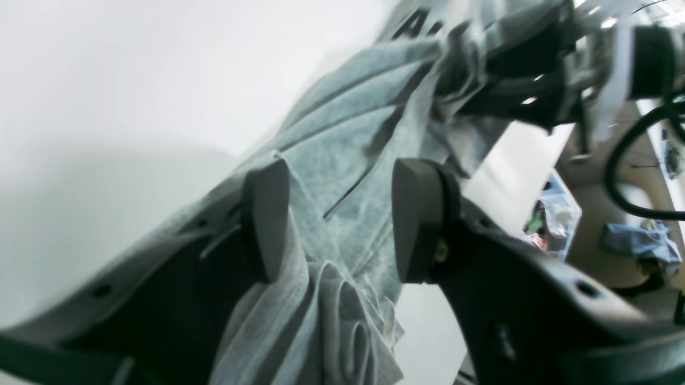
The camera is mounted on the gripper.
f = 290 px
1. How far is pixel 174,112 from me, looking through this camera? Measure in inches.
6.8 in.
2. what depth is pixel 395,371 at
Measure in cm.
22.7 cm.
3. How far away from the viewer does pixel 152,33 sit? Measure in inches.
6.6 in.
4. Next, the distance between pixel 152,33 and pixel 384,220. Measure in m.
0.185 m.
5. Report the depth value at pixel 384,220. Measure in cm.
21.1 cm.
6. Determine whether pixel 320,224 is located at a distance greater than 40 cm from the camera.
Nope.
